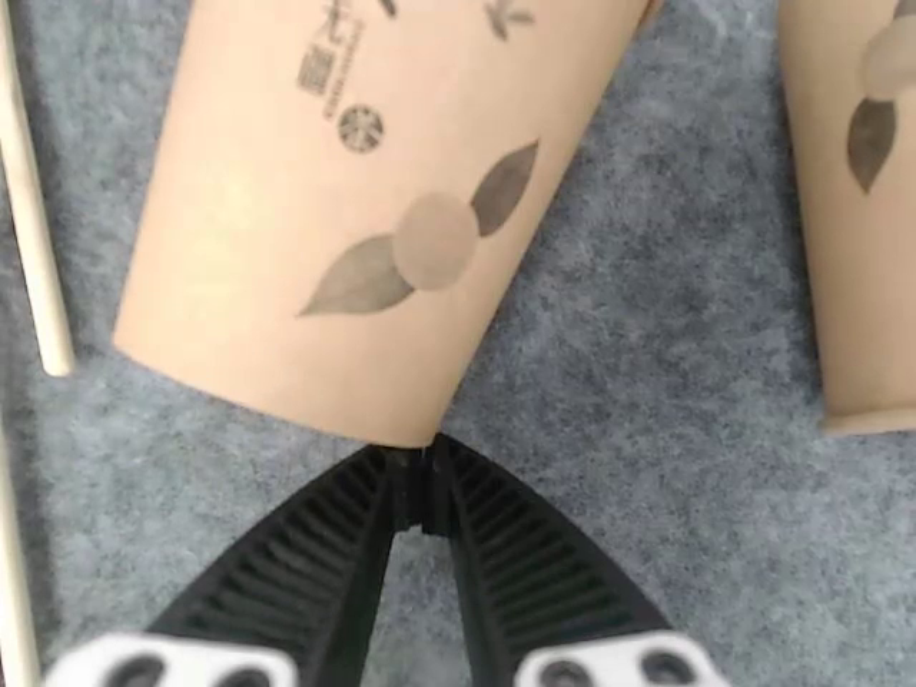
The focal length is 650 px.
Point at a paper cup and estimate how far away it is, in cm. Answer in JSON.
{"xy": [367, 153], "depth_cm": 8.4}
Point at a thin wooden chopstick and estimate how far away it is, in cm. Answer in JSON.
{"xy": [30, 218], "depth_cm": 13.1}
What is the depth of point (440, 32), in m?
0.081
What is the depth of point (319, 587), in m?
0.086
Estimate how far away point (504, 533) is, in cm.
9.7
